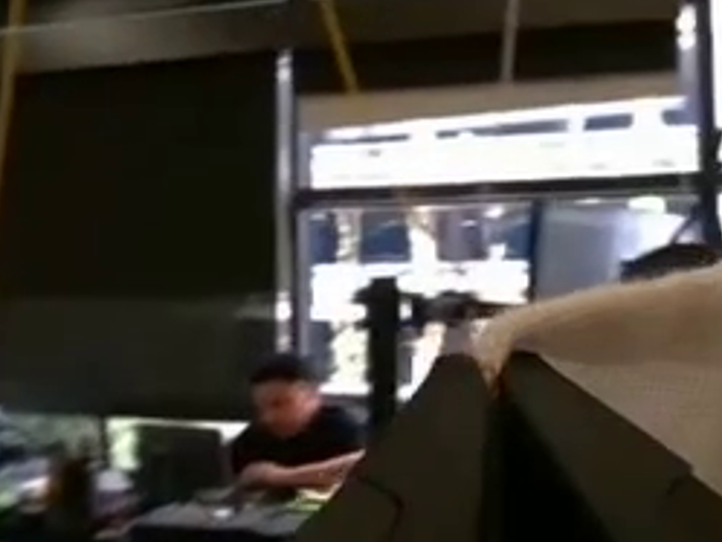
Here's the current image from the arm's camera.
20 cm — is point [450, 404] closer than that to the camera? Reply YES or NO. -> YES.
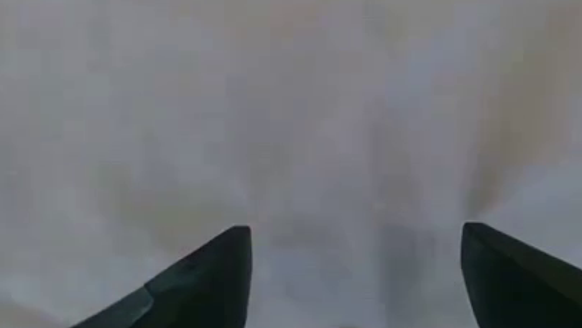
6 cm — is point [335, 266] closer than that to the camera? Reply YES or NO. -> NO.
